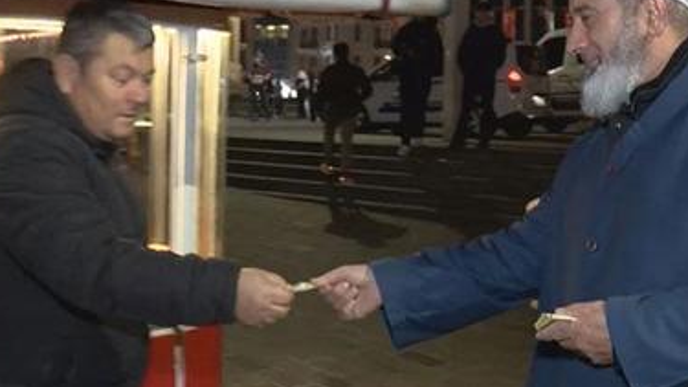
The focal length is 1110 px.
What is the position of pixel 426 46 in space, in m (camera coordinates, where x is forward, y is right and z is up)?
(14.75, 1.10, 1.95)

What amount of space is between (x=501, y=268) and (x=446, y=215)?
9.95m

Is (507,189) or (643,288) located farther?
(507,189)

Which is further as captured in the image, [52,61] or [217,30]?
[217,30]

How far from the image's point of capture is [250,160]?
1681cm

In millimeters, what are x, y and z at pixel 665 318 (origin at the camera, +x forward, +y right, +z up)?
(2102, 614, -240)

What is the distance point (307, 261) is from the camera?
10.4 m

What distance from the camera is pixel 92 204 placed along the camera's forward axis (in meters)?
2.43

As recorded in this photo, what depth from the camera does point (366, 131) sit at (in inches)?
790

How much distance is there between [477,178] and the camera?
13.5 metres

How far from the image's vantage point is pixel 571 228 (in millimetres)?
2461

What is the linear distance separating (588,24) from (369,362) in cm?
500

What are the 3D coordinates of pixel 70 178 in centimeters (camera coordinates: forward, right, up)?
(243, -58, 3)

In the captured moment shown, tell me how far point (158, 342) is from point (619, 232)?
214 centimetres

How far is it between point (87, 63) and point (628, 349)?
1.35 metres

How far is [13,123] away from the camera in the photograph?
2.48 metres

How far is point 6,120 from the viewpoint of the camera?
2.50 meters

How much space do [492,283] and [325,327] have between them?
545 cm

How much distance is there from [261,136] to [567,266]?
17.0m

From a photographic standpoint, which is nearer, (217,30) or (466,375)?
(217,30)

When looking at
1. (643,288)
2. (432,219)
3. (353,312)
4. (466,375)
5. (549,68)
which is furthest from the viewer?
(549,68)

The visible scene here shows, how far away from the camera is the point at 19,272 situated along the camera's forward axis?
2424 millimetres

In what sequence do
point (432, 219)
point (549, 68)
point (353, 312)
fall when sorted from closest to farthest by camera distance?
point (353, 312) → point (432, 219) → point (549, 68)
